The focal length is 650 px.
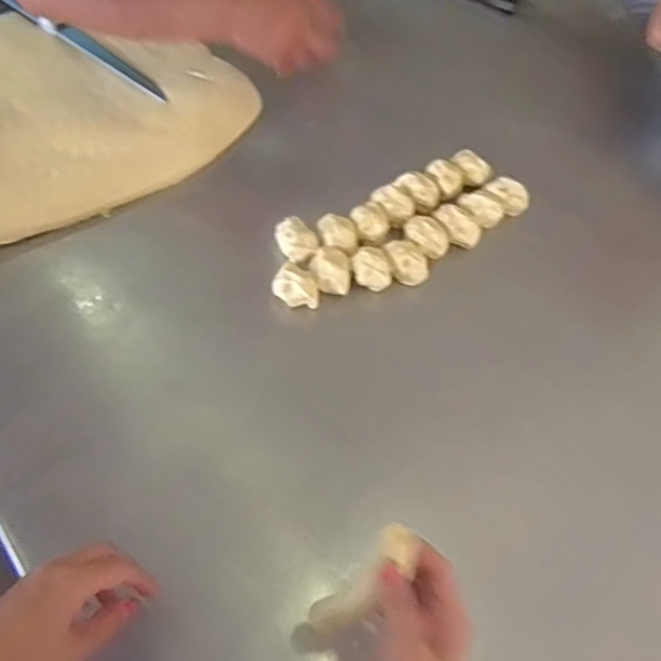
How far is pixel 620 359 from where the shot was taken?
74.0 centimetres

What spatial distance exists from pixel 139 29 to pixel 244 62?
0.562 ft

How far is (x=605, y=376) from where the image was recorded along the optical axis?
2.406 ft

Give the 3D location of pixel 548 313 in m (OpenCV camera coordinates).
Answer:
(0.252, -0.020, 0.758)

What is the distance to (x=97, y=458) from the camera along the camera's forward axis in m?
0.622

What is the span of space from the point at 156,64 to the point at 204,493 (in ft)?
1.905

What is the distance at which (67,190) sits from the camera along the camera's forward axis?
2.496ft

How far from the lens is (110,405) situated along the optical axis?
0.650 meters

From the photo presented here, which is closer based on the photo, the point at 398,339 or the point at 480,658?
the point at 480,658

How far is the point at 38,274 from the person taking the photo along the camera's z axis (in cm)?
72.1

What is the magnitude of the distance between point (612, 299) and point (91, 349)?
0.596 metres

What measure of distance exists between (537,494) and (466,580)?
0.385ft

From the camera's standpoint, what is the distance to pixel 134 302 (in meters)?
0.720

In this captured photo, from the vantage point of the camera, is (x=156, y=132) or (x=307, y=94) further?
(x=307, y=94)

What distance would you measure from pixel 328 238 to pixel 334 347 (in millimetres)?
128

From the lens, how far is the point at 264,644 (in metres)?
0.560

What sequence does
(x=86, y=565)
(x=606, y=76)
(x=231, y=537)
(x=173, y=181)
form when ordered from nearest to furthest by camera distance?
(x=86, y=565)
(x=231, y=537)
(x=173, y=181)
(x=606, y=76)

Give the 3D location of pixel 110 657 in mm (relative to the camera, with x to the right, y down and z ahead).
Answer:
(-182, 270, 540)

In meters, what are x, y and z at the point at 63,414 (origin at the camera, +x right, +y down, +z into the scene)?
(-0.264, 0.083, 0.638)

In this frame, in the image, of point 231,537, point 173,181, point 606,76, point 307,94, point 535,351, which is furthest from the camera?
point 606,76

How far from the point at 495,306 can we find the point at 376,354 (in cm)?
15.1

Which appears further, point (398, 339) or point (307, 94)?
point (307, 94)

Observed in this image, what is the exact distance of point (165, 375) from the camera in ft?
2.215
